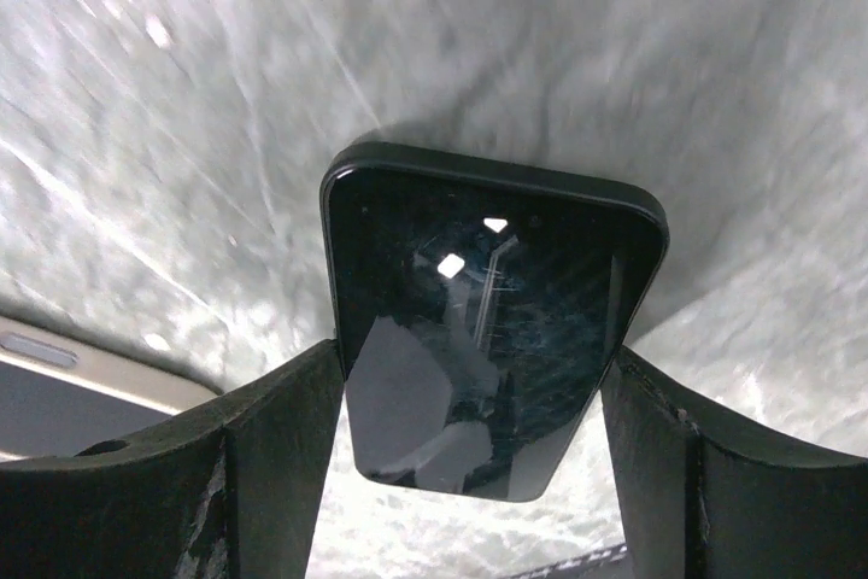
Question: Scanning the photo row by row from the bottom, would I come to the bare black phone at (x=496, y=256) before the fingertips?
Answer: no

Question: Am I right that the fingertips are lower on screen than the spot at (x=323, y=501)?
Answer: no

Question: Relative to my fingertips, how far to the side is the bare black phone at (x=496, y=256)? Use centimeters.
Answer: right by 0.6cm

